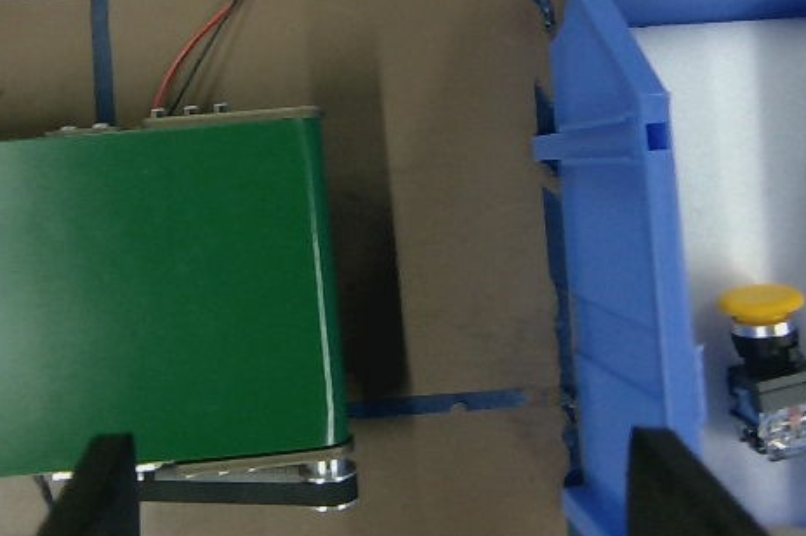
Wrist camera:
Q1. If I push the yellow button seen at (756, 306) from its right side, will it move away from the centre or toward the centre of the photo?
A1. Toward the centre.

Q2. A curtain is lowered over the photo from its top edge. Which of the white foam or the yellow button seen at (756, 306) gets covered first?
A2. The white foam.

